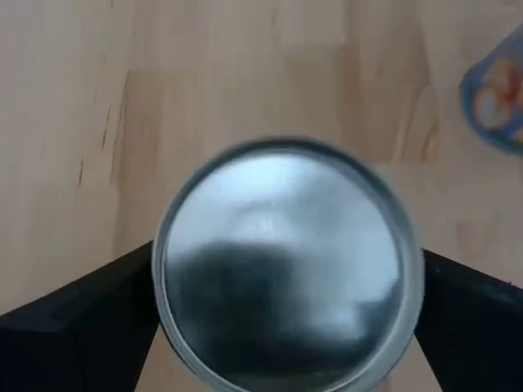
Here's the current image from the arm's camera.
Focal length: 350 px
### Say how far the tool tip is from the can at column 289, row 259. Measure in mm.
23 mm

